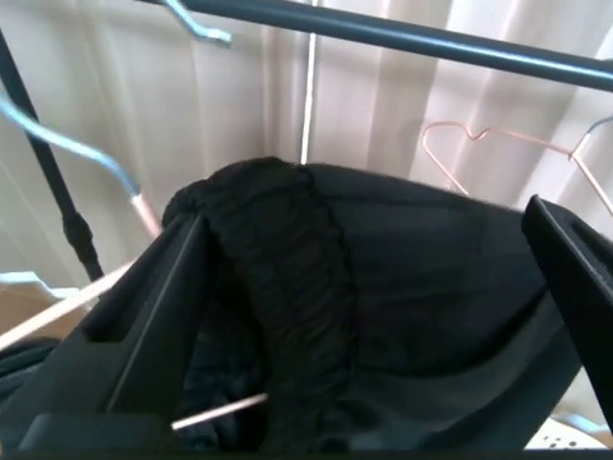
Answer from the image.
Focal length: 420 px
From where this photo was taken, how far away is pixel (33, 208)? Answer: Pixel (33, 208) sits about 113.5 centimetres away.
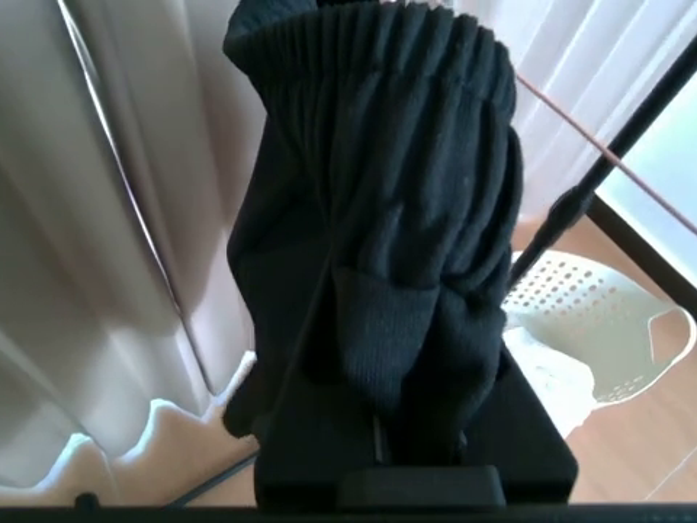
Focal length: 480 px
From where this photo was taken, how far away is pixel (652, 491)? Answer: Pixel (652, 491) sits about 118.3 centimetres away.
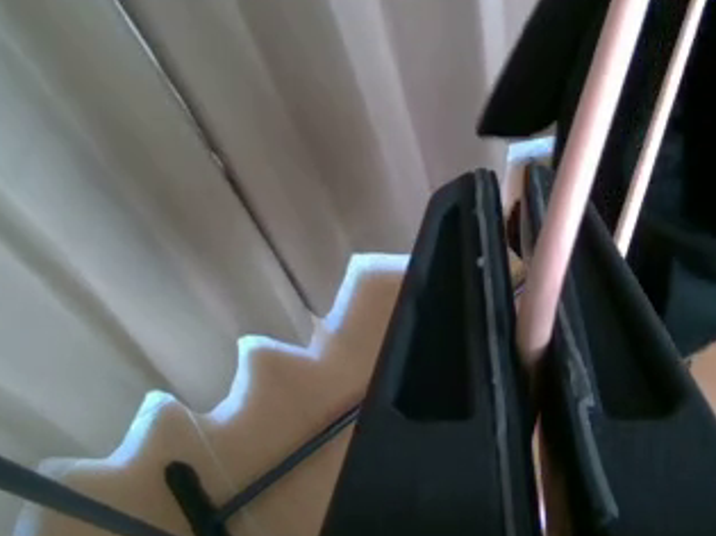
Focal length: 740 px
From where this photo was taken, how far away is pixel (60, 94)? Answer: Pixel (60, 94) sits about 85.2 centimetres away.
